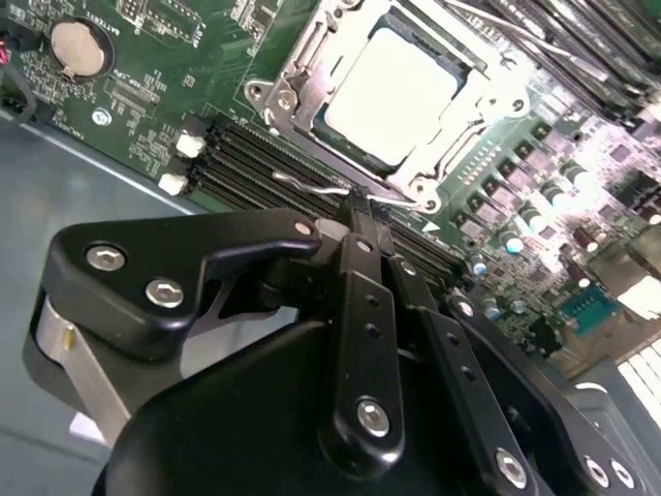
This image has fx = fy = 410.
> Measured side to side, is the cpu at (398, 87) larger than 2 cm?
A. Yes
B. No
A
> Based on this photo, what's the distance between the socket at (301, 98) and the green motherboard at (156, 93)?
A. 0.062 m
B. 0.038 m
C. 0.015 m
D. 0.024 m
A
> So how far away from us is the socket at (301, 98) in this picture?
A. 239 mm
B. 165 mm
B
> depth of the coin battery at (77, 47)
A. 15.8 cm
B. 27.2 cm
A
